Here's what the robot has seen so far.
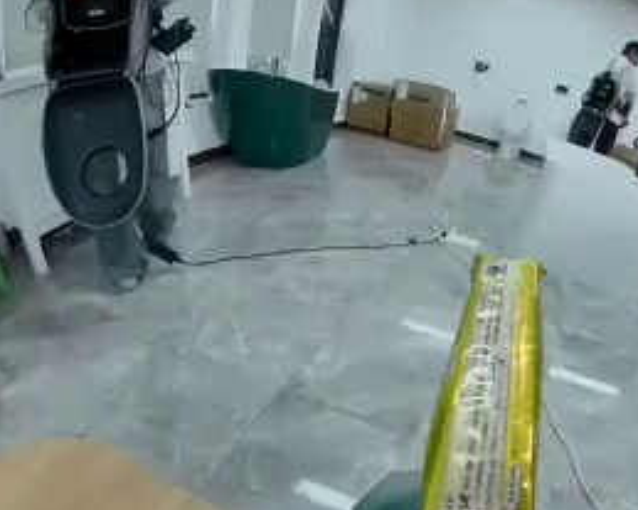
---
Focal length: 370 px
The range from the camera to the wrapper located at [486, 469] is 0.09 metres.
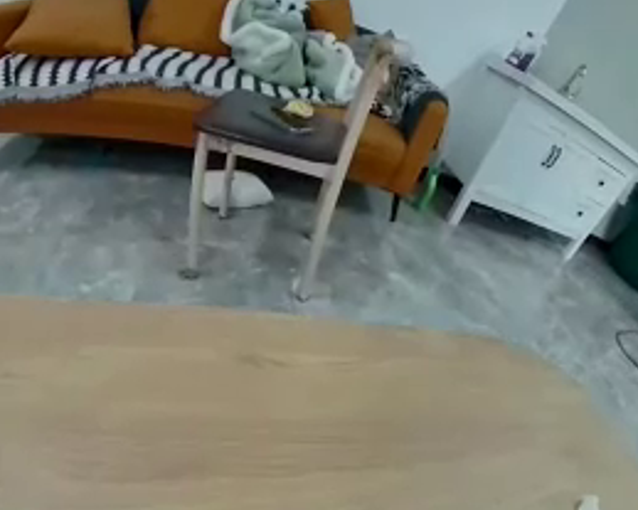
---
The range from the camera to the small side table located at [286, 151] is 0.88 metres.
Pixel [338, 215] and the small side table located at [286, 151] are 0.73 metres apart.
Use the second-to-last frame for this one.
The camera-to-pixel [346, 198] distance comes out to 2.47 metres.
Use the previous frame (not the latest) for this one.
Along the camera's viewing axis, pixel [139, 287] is 1.55 metres out.
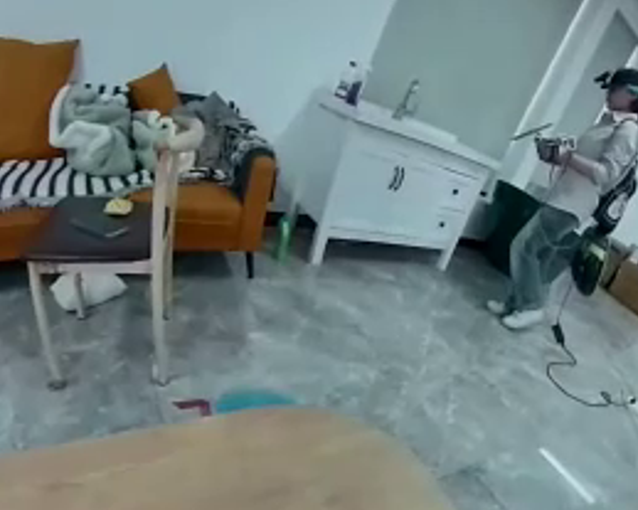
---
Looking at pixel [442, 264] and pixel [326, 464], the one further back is pixel [442, 264].
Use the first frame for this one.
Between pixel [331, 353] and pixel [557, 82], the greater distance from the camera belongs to pixel [557, 82].
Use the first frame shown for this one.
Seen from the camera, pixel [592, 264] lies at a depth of 1.65 metres.
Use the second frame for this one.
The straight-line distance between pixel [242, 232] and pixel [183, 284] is 0.32 metres.
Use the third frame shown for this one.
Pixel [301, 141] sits 2.23 metres from the camera.
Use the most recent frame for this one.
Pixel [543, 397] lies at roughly 1.38 metres from the camera.
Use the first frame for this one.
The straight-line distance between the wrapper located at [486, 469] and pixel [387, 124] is 4.57 metres.
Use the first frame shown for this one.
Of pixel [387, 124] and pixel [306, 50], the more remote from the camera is pixel [387, 124].
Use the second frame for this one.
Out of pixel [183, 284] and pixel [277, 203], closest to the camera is pixel [183, 284].
